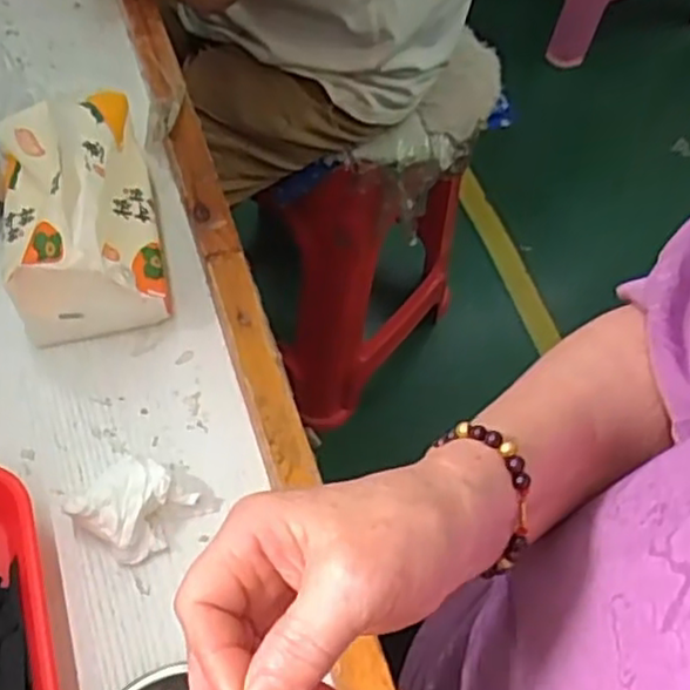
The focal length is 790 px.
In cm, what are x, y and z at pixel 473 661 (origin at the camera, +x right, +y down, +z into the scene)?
(6.2, 16.1, 40.1)

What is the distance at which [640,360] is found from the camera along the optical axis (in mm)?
379

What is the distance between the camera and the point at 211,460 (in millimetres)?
452

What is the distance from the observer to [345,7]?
0.770 m

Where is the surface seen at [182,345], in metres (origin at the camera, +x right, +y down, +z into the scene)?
(-0.105, 0.002, 0.491)

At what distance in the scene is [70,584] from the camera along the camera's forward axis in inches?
15.58

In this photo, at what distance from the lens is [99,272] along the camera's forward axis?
0.441 meters

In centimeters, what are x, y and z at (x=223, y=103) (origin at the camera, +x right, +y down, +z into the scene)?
(-12.8, -22.7, 80.8)

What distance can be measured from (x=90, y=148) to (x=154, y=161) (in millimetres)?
108

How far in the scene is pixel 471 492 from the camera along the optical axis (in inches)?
11.33

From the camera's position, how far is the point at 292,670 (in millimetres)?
237

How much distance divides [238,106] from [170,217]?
0.931 feet

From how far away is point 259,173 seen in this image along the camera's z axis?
0.845m

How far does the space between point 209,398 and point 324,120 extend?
448 millimetres

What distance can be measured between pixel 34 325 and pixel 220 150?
39.0cm

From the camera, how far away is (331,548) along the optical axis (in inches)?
9.84
